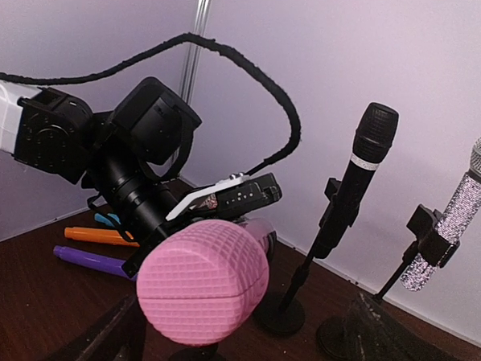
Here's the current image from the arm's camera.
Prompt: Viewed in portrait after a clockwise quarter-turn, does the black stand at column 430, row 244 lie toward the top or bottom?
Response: bottom

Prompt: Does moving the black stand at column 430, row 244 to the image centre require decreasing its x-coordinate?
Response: yes

